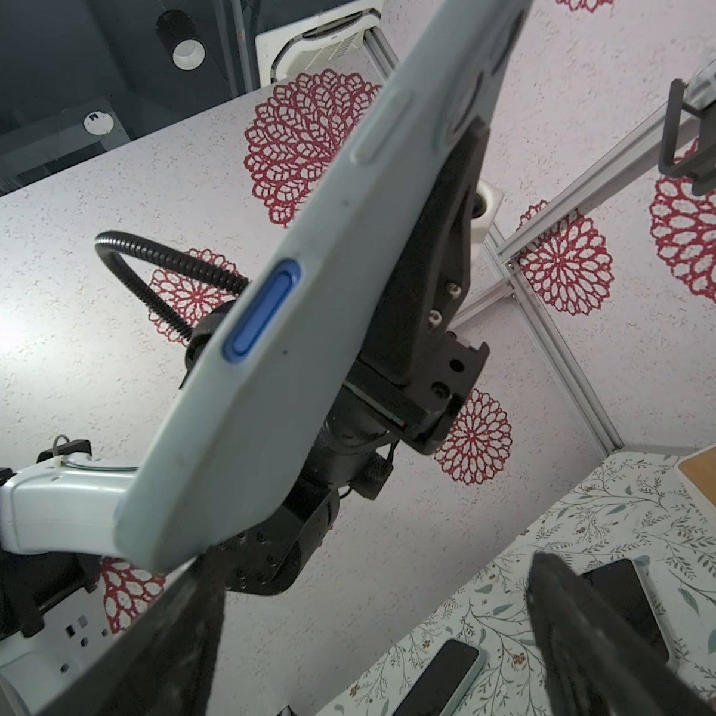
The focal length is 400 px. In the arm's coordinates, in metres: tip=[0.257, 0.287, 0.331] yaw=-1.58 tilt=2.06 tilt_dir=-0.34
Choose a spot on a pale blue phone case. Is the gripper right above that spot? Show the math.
Pale blue phone case: pixel (244, 434)
Where the gripper would land: below the picture
Error right in the picture ≈ -0.006 m
Error up in the picture ≈ -0.022 m, after correcting for the viewing angle (in raw pixels, the point is above the landing spot)
Picture right, in the arm's axes = (cos(yaw), sin(yaw)) = (cos(-1.58), sin(-1.58)) = (-0.009, -1.000)
Picture up, in the arm's axes = (-sin(yaw), cos(yaw)) = (1.000, -0.009)
Move = error right × picture right + error up × picture up = -0.006 × (-0.009, -1.000) + (-0.022) × (1.000, -0.009) = (-0.022, 0.006) m
Goal = tip + move = (0.257, 0.287) + (-0.022, 0.006) = (0.235, 0.293) m
Length of the move = √((-0.022)² + 0.006²) = 0.023 m
Lined up (within 0.02 m)? 0.023 ≥ 0.02, so no
